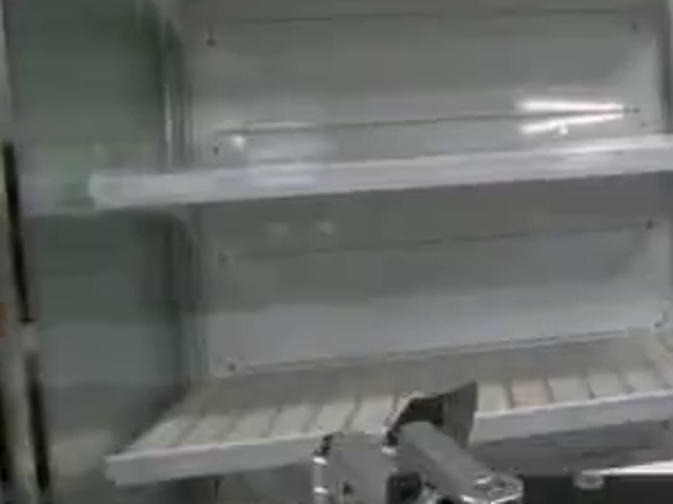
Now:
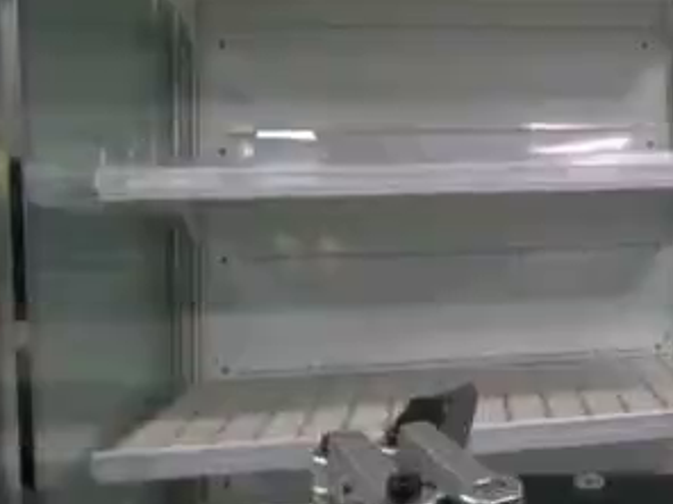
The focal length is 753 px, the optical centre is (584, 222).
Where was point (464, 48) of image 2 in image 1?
[453, 36]
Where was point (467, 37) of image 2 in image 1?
[455, 25]
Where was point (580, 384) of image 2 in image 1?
[581, 368]
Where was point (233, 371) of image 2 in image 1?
[238, 367]
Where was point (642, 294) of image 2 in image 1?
[639, 274]
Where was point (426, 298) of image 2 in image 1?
[426, 287]
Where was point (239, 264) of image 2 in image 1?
[239, 261]
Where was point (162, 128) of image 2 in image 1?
[154, 128]
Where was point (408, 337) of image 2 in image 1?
[410, 326]
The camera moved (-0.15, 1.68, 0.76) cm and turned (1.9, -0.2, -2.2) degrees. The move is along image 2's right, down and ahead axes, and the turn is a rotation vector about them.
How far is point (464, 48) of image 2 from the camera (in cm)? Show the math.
Match in image 1: (453, 36)
Lens distortion: small
Without the rotation = (453, 36) rotated by (-1.9, 0.2, 2.2) degrees = (463, 58)
Disparity in y = 58 - 48 = 10 px
Pixels from centre = 58 - 222 = -164 px
Depth = (focal length * move down - pixels from centre * move ahead) / disparity = (753 * 1.68 - (-164) * 0.76) / 10 = (1265.04 - (-124.64)) / 10 = 1389.68 / 10 = 139.0 cm
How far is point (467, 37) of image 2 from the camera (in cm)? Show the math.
Match in image 1: (455, 25)
Lens distortion: small
Without the rotation = (455, 25) rotated by (-1.9, 0.2, 2.2) degrees = (466, 47)
Disparity in y = 47 - 37 = 10 px
Pixels from centre = 47 - 222 = -175 px
Depth = (focal length * move down - pixels from centre * move ahead) / disparity = (753 * 1.68 - (-175) * 0.76) / 10 = (1265.04 - (-133)) / 10 = 1398.04 / 10 = 139.8 cm
